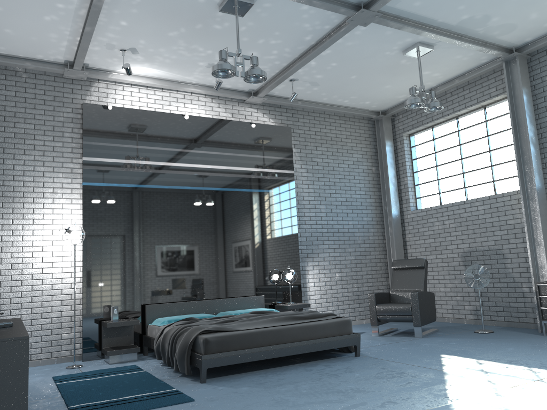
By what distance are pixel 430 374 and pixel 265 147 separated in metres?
4.68

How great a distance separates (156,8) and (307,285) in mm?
4922

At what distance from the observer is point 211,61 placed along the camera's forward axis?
6679 mm

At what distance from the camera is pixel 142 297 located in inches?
260

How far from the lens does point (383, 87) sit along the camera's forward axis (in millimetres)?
8035

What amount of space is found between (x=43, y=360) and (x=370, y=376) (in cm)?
417

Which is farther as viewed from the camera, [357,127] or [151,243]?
[357,127]

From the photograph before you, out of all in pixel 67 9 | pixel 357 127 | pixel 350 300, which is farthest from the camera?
pixel 357 127

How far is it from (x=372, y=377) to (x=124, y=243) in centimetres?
388

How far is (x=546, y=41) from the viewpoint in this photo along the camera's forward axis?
21.1 ft

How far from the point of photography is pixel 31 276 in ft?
20.0

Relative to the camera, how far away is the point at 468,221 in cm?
775

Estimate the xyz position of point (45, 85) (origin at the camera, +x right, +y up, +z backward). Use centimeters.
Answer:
(-315, 165, -655)

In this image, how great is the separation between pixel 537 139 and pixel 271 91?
13.3 ft

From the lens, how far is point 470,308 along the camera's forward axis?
7.68 m

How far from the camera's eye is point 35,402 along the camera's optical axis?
4115 mm

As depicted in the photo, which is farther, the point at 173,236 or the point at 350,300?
the point at 350,300

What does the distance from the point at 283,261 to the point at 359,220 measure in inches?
75.5

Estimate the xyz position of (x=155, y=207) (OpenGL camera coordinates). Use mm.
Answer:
(-1712, -35, -6884)

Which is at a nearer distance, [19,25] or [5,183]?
[19,25]

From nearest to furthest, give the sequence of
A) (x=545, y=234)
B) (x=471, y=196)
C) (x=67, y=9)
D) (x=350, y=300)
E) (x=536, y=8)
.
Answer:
(x=67, y=9), (x=536, y=8), (x=545, y=234), (x=471, y=196), (x=350, y=300)

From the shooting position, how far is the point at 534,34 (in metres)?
6.45

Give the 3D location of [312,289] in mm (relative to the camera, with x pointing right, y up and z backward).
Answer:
(675, -1456, -8148)
